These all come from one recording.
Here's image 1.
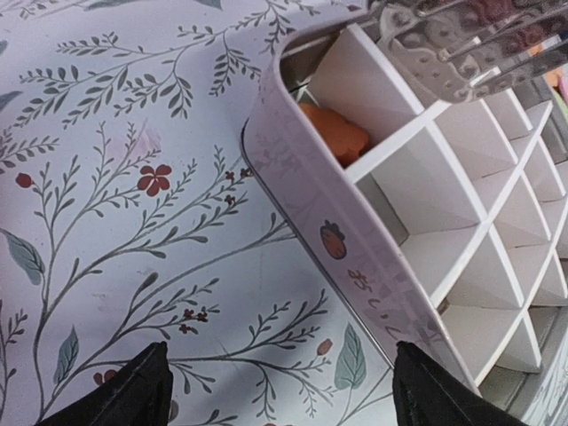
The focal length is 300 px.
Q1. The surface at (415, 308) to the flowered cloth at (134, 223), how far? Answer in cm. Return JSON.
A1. {"answer_cm": 11}

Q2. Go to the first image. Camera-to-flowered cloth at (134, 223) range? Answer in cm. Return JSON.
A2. {"answer_cm": 11}

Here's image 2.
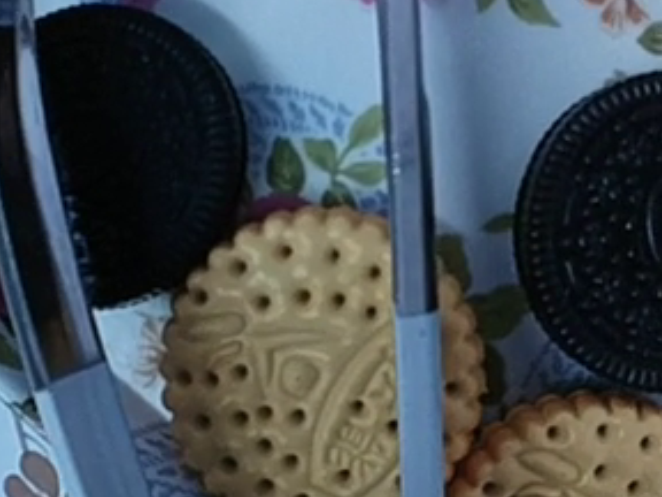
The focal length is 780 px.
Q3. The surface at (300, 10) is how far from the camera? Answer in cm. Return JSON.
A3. {"answer_cm": 12}

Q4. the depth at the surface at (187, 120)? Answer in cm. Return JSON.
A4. {"answer_cm": 11}

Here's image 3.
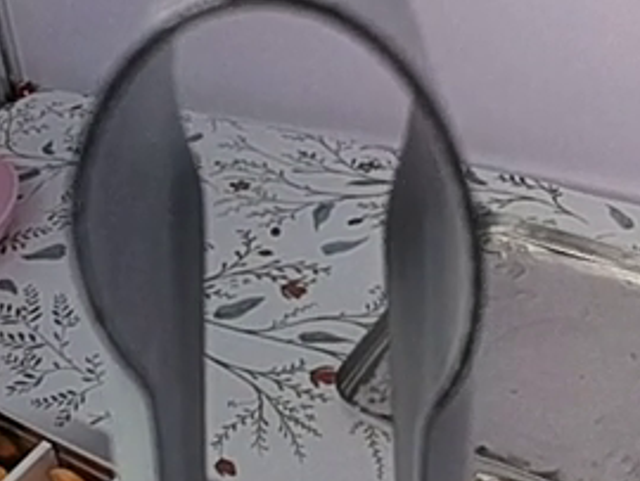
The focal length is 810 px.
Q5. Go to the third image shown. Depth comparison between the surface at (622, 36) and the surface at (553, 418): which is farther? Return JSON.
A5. {"answer": "surface at (622, 36)"}

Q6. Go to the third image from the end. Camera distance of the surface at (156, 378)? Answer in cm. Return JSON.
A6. {"answer_cm": 8}

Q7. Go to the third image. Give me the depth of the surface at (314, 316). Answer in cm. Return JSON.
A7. {"answer_cm": 45}

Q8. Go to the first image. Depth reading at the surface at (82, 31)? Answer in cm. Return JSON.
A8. {"answer_cm": 12}

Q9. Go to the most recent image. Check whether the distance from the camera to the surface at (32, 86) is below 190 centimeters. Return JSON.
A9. {"answer": true}

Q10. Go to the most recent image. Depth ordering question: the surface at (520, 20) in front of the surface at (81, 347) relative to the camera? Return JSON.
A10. {"answer": false}

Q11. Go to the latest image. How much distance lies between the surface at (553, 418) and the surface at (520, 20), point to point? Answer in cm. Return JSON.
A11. {"answer_cm": 28}

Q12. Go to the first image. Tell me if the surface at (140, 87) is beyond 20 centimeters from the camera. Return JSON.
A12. {"answer": false}

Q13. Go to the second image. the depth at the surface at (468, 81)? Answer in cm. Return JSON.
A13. {"answer_cm": 12}

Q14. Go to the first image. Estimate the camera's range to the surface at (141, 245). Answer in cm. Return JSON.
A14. {"answer_cm": 11}

